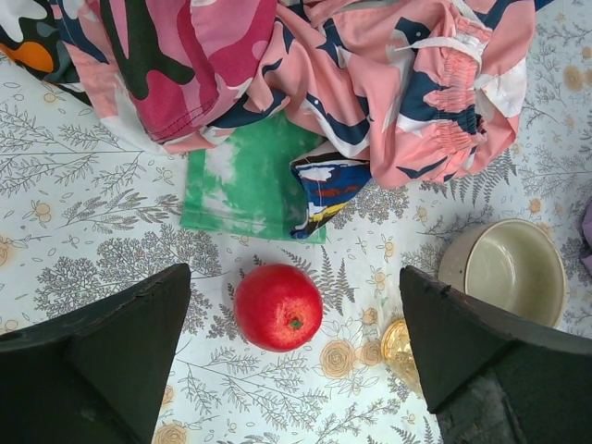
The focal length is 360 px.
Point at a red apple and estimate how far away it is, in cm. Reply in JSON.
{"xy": [277, 307], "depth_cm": 30.0}
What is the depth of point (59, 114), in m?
0.33
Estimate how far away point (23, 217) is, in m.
0.31
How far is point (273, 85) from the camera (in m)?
0.31
